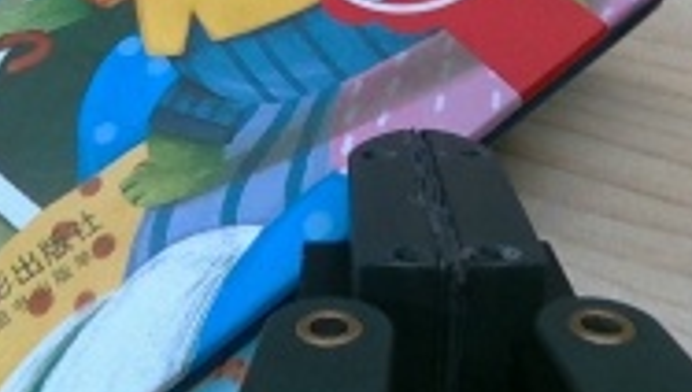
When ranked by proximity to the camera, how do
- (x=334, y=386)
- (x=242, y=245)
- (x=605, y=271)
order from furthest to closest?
(x=605, y=271) → (x=242, y=245) → (x=334, y=386)

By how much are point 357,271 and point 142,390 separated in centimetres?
3.1

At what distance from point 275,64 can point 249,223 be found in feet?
0.075

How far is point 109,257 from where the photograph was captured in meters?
0.095

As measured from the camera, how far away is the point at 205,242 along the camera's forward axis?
0.311ft

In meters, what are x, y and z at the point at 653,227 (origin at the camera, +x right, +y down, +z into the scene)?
(0.050, 0.005, 0.131)

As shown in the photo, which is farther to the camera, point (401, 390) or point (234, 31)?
point (234, 31)

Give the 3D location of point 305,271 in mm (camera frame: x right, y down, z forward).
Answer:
(-4, 8, 84)

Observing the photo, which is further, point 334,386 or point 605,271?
point 605,271

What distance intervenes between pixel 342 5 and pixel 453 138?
1.10 inches

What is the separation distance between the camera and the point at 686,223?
5.13 inches

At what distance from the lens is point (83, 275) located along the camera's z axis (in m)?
0.095

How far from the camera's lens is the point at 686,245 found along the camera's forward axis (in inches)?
5.08

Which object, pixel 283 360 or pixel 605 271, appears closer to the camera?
pixel 283 360

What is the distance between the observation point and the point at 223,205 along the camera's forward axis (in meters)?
0.096

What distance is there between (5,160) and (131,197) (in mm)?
18

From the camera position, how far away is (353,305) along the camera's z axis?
71 mm

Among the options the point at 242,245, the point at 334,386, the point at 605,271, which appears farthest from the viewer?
the point at 605,271

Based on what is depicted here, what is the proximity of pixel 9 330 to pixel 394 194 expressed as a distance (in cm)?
4.7

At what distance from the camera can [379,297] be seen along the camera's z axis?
2.91 inches

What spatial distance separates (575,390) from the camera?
62 mm

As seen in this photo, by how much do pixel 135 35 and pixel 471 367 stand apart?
67 millimetres

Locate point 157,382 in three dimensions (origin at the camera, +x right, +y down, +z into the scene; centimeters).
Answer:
(-2.1, 2.0, 8.9)
